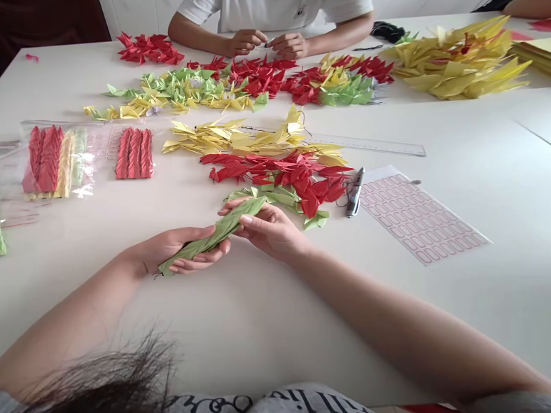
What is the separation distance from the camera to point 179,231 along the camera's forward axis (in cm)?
25.4

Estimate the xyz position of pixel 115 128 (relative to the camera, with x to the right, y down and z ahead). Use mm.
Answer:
(-331, -226, 383)

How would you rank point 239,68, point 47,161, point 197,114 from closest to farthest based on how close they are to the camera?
point 47,161, point 197,114, point 239,68

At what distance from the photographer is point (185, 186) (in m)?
0.37

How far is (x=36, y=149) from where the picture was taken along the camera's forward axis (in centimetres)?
25.4

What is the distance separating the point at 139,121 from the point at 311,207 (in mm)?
424

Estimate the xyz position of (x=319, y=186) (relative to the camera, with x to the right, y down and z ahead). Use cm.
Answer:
(6.2, -4.3, 40.6)

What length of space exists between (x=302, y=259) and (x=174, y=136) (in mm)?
367

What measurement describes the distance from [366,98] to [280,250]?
54.8 cm

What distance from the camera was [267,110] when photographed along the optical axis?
0.54m

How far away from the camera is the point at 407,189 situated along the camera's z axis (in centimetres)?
51.7

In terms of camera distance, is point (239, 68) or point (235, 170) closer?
point (235, 170)

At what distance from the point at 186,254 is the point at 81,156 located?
0.32 metres

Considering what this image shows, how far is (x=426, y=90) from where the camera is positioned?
712 mm

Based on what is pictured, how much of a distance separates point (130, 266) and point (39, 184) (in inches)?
9.51

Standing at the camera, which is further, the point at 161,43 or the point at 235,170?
the point at 161,43

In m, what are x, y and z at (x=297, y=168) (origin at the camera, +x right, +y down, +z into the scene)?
(0.033, -0.085, 0.417)

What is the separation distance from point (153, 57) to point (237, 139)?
1.727ft

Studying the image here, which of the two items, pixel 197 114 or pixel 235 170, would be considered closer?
pixel 235 170

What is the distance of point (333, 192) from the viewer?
0.44 meters

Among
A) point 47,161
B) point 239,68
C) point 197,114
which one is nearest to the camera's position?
point 47,161

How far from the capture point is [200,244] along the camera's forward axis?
273 mm

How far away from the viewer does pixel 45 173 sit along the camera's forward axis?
0.25 meters
